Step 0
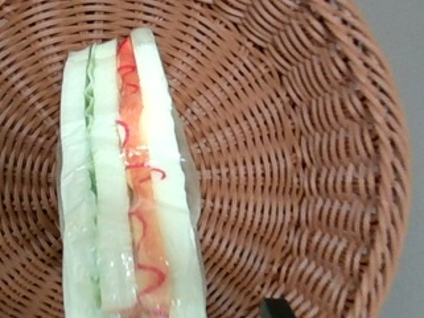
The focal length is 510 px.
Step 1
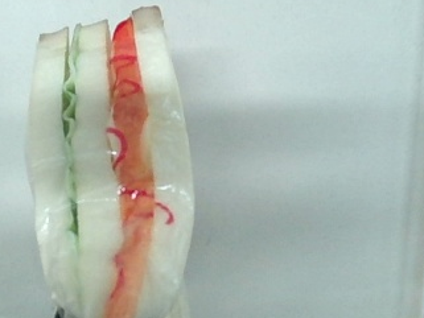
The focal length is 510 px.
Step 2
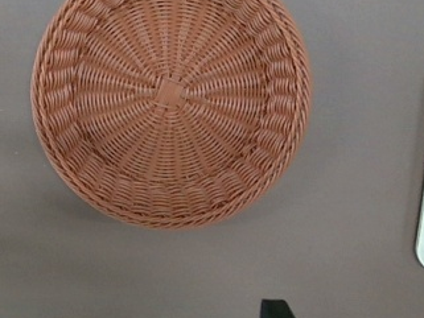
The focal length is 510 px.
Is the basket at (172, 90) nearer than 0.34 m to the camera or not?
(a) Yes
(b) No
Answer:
b
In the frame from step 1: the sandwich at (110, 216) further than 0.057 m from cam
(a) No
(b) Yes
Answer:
b
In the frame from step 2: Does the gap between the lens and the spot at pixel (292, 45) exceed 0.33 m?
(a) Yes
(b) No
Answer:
a
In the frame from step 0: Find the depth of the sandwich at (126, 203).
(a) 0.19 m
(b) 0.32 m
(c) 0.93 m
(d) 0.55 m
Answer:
a
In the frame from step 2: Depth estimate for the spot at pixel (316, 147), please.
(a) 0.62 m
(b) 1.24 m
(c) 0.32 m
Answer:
a
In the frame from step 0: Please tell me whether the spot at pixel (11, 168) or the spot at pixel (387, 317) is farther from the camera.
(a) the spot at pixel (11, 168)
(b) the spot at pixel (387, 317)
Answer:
b
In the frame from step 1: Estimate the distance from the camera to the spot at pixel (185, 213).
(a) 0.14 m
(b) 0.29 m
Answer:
a
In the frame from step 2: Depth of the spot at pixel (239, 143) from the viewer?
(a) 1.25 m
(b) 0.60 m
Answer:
b
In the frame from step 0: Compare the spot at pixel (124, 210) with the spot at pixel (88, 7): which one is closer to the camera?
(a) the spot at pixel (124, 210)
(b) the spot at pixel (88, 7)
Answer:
a
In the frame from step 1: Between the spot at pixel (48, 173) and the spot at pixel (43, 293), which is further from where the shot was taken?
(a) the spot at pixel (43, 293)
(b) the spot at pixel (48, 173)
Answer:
a
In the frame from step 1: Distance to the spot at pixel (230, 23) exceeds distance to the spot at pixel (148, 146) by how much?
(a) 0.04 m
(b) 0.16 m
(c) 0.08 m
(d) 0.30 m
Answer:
b
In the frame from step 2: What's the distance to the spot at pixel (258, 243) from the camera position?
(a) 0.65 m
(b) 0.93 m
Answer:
a
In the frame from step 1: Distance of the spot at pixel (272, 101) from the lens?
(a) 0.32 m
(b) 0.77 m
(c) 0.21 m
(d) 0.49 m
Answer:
a
